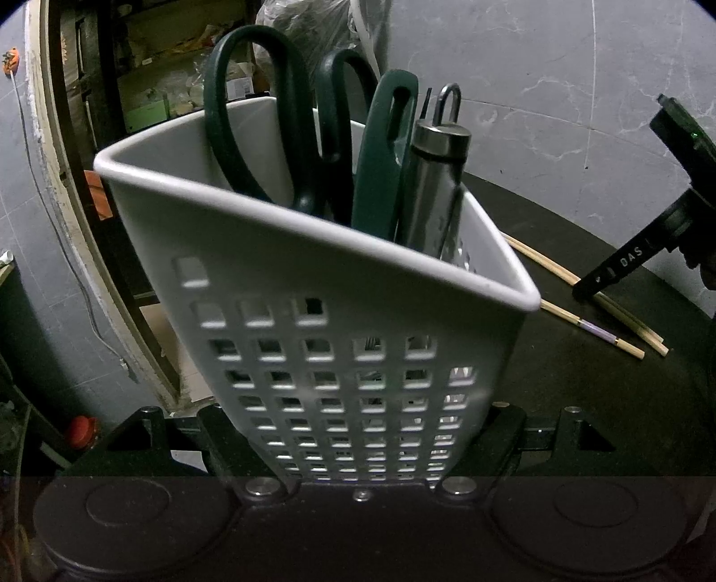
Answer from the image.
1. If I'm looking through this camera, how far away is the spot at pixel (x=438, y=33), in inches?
roughly 18.5 in
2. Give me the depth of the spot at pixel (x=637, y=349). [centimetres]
roughly 21.1 cm
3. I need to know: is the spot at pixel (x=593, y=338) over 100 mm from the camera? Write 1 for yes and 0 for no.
1
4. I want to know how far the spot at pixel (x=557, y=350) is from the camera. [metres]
roughly 0.232 m
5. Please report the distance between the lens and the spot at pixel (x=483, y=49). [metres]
roughly 0.405 m
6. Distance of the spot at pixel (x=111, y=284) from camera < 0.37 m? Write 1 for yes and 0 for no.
0
